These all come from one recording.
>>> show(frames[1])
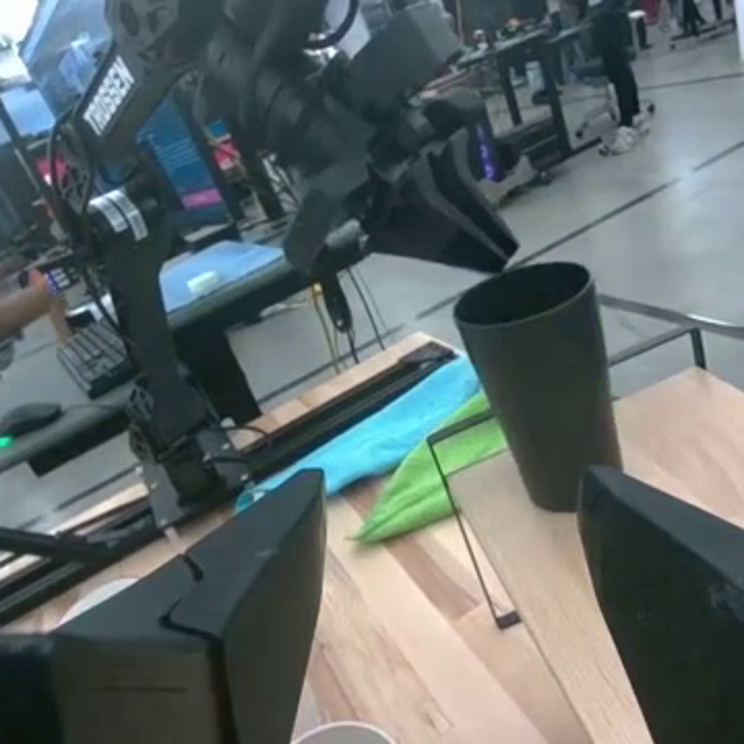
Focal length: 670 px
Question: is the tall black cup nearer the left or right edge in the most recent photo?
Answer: Right.

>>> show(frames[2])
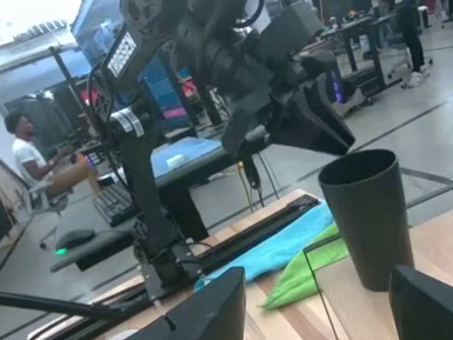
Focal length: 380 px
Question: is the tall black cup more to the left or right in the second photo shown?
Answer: Right.

